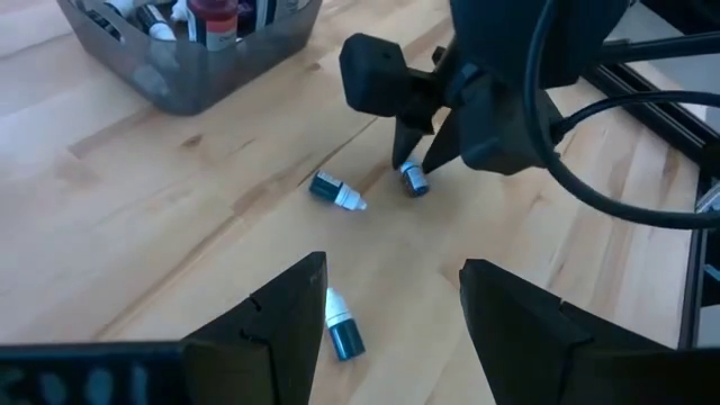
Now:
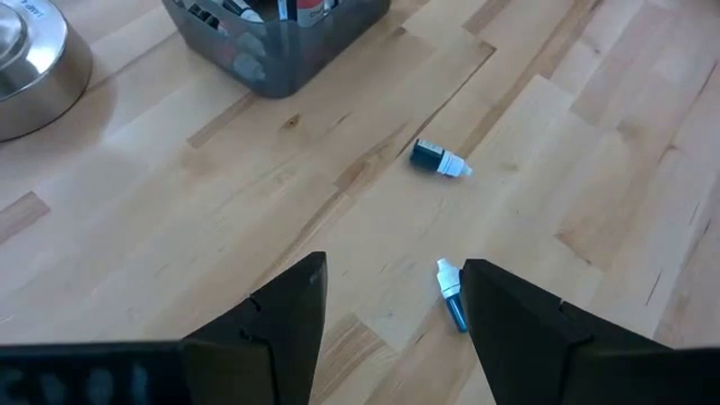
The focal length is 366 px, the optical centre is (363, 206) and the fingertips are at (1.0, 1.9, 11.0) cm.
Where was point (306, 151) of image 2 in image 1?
[204, 172]
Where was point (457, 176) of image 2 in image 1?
[353, 209]
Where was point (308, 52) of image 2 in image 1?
[217, 75]
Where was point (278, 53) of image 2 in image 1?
[185, 71]
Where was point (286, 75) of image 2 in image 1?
[192, 94]
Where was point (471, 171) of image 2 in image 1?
[366, 206]
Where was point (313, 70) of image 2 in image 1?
[221, 93]
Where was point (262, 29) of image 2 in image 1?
[172, 45]
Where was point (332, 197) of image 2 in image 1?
[227, 220]
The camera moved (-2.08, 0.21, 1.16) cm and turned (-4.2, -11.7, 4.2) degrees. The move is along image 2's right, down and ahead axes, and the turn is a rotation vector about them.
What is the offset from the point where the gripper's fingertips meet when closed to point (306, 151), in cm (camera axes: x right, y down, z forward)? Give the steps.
Match in image 1: (204, 172)
Lens distortion: small
With the camera's turn undone = (204, 172) rotated by (4.2, 11.7, -4.2) degrees = (283, 156)
Parallax in x = 283 - 306 = -23 px
Pixels from centre = 283 - 363 = -80 px
Depth = (focal length · move right - pixels from centre · move ahead) / parallax = (366 · (-2.08) - (-80) · 1.16) / (-23) = (-761.28 - (-92.8)) / (-23) = -668.48 / (-23) = 29.1 cm
Right of the camera = (x - centre x) · depth / focal length = (306 - 363) · 29.1 / 366 = -4.5 cm
Down from the camera = (y - centre y) · depth / focal length = (151 - 206) · 29.1 / 366 = -4.4 cm
From the fingertips = (right, down, depth) - fingertips = (-4.5, -4.4, 29.1) - (1.0, 1.9, 11.0) = (-5.5, -6.3, 18.1) cm
Between the fingers? no
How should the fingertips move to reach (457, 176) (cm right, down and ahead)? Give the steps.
Match in image 1: (353, 209)
Lens distortion: small
With the camera's turn undone = (353, 209) rotated by (4.2, 11.7, -4.2) degrees = (428, 180)
Parallax in x = 428 - 457 = -29 px
Pixels from centre = 428 - 363 = 65 px
Depth = (focal length · move right - pixels from centre · move ahead) / parallax = (366 · (-2.08) - 65 · 1.16) / (-29) = (-761.28 - 75.4) / (-29) = -836.68 / (-29) = 28.9 cm
Right of the camera = (x - centre x) · depth / focal length = (457 - 363) · 28.9 / 366 = 7.4 cm
Down from the camera = (y - centre y) · depth / focal length = (176 - 206) · 28.9 / 366 = -2.4 cm
From the fingertips = (right, down, depth) - fingertips = (7.4, -2.4, 28.9) - (1.0, 1.9, 11.0) = (6.4, -4.3, 17.9) cm
Between the fingers? no
